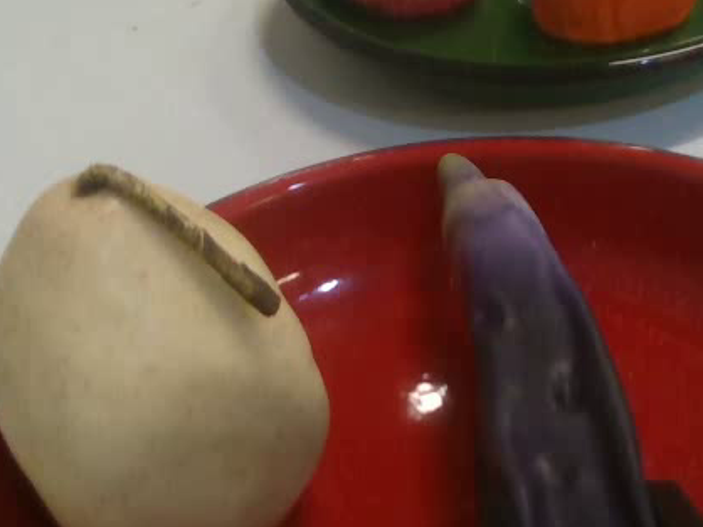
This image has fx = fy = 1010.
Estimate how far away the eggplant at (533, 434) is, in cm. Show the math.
Physical span ≈ 2.8 cm
Edge pixels: (478, 448), (628, 412)
Span in pixels = √((628 − 478)² + (448 − 412)²) = 154 px
Distance from the camera = focal length × physical span / span in pixels = 1010 × 2.8 / 154 = 18.4 cm
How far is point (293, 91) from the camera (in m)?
0.390
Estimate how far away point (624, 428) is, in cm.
18.2
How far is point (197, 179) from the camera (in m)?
0.356
